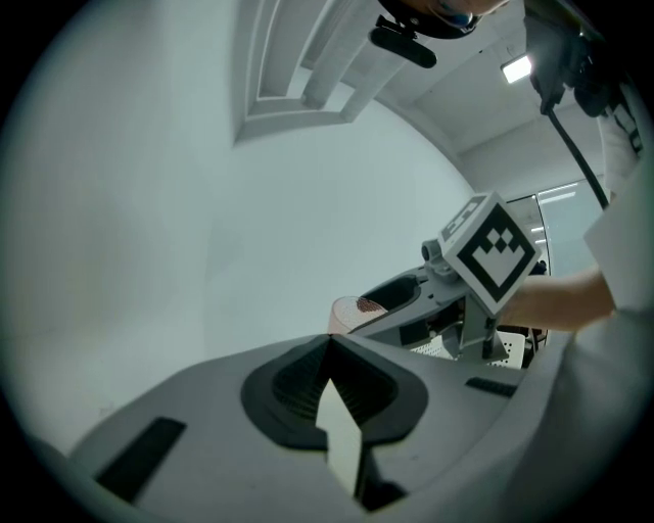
Is the distance from the camera to the spot at (448, 203) greater than the distance to the spot at (467, 263)? -> yes
Next, the distance between the spot at (297, 153) and the spot at (374, 255). A rough figure will do. Tell me briefly. -> Best guess: 0.56 m.
how far away is the spot at (374, 255) from the camera in this shot
A rough figure will do. Answer in a sentence. -> I'd estimate 0.68 m.
Can you tell if the spot at (297, 153) is more than 1 m away from the camera? -> no
Tell me whether the spot at (373, 227) is closer to the camera than the spot at (292, 212). -> no
How far does the camera sit from the spot at (304, 141)? A rough figure will do. Answer in a sentence. -> The camera is 0.59 m from the spot at (304, 141).
